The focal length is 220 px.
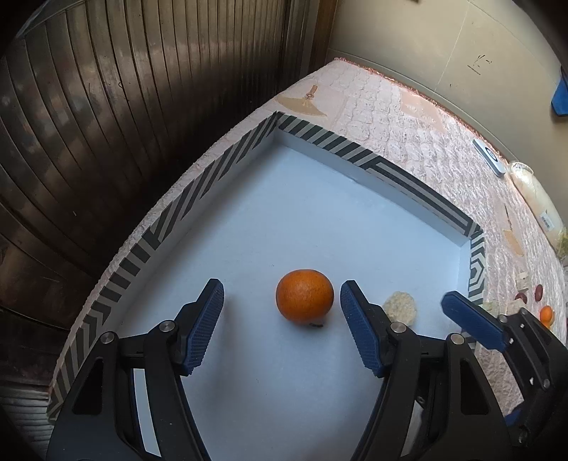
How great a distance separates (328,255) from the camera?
154 mm

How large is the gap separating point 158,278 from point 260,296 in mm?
72

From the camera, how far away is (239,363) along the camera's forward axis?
0.372ft

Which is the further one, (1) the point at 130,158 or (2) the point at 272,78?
(2) the point at 272,78

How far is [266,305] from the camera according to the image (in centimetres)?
13.3

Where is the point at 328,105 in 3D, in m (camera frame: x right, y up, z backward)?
(0.067, 0.178, -0.265)

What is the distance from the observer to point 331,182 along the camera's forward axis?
0.186m

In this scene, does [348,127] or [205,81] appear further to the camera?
[205,81]

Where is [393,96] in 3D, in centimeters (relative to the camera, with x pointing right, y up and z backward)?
(22.0, 26.5, -32.7)

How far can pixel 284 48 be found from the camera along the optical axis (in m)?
0.399

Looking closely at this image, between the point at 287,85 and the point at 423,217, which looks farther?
the point at 287,85

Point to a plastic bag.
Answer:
(536, 192)

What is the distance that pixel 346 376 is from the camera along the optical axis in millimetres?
114

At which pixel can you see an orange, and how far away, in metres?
[304,300], 0.110 metres

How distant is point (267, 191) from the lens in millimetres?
174

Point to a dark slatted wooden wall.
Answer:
[89,124]

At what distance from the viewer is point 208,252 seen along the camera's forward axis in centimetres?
14.5

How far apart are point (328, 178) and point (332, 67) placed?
36.6 cm

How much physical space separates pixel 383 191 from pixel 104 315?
0.240 meters

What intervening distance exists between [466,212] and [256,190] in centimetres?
25.1
